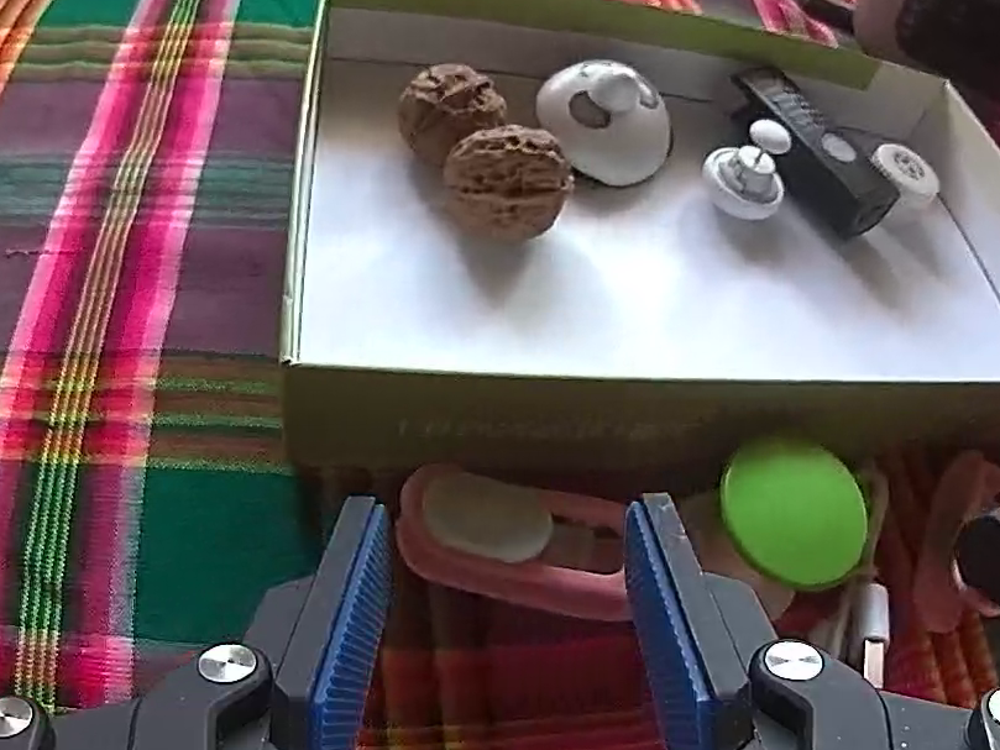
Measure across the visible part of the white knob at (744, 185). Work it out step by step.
Real size ≈ 2.3 cm
Opposite edges: (732, 147), (756, 220)
Apparent size = √((756 - 732)² + (220 - 147)²) = 77 px
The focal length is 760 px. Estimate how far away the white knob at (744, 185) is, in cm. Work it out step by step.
Distance = focal length · real size / apparent size = 760 · 2.3 / 77 = 22.7 cm
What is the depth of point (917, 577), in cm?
16.2
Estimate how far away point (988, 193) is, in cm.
24.1
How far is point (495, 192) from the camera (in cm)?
18.0
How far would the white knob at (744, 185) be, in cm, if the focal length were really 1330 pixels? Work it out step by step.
Distance = focal length · real size / apparent size = 1330 · 2.3 / 77 = 39.7 cm
